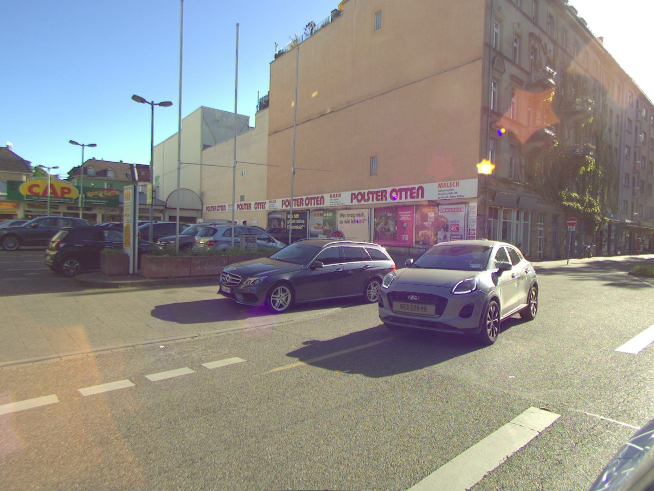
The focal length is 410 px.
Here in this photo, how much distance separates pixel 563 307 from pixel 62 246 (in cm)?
1310

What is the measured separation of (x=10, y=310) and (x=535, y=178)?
28738 millimetres

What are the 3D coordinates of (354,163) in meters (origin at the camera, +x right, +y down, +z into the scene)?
(2.04, -6.02, 30.96)

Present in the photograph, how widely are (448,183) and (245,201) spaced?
2801 cm

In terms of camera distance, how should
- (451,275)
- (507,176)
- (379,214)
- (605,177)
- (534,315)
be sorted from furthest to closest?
(605,177) > (379,214) > (507,176) > (534,315) > (451,275)

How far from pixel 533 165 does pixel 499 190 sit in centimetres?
583

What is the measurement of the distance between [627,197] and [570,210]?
17253mm

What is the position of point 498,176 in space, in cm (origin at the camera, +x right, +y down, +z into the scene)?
(994, -387, 2389)

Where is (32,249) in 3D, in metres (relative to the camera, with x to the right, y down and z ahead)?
(-14.18, 0.20, 19.02)

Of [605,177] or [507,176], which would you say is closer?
[507,176]

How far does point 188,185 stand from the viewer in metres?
62.6

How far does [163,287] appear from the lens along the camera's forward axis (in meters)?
10.2

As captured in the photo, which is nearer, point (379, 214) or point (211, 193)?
point (379, 214)

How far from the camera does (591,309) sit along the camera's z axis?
9.06m

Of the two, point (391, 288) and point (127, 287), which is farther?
point (127, 287)

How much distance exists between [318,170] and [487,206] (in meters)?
15.7

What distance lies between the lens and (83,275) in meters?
10.6

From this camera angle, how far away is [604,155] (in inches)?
1472

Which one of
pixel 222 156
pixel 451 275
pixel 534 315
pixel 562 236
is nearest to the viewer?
pixel 451 275

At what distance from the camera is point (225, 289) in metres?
8.58

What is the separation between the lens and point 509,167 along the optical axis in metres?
24.9

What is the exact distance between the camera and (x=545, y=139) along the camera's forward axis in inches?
1014

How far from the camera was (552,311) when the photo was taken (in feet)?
29.3
